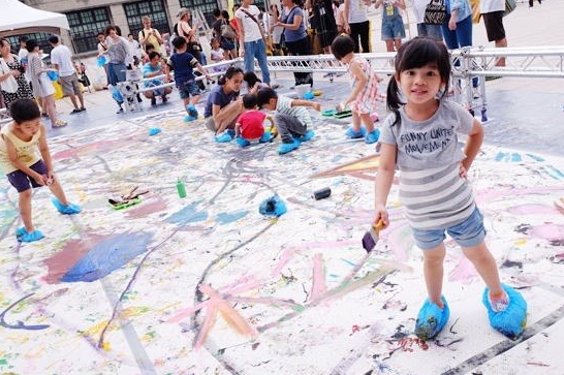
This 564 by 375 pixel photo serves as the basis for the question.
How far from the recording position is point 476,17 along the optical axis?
845 centimetres

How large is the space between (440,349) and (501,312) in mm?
311

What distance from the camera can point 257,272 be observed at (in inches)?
123

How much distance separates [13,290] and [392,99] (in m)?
2.90

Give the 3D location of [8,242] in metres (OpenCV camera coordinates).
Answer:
(-2.39, 0.48, 4.42)

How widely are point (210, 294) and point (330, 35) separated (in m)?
7.88

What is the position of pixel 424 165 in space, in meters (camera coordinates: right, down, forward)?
(0.57, -0.09, 2.00)

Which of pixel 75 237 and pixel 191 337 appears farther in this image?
pixel 75 237

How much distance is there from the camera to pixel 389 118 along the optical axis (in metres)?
2.04

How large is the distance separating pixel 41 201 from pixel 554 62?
678cm

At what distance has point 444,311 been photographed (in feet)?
7.39

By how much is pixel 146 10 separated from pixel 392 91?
34293 millimetres

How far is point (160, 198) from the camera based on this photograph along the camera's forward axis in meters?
4.91

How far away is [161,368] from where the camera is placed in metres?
2.36

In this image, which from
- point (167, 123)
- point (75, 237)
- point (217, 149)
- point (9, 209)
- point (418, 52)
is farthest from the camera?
point (167, 123)

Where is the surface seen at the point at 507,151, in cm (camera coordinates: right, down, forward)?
(196, -31, 432)

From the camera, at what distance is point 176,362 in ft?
7.83

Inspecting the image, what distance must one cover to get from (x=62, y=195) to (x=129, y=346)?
8.89 ft

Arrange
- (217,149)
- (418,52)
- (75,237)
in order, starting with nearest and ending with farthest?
(418,52) → (75,237) → (217,149)

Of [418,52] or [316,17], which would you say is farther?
[316,17]

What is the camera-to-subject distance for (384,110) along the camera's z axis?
6633 millimetres

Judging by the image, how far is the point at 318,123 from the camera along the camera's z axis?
6.71 metres
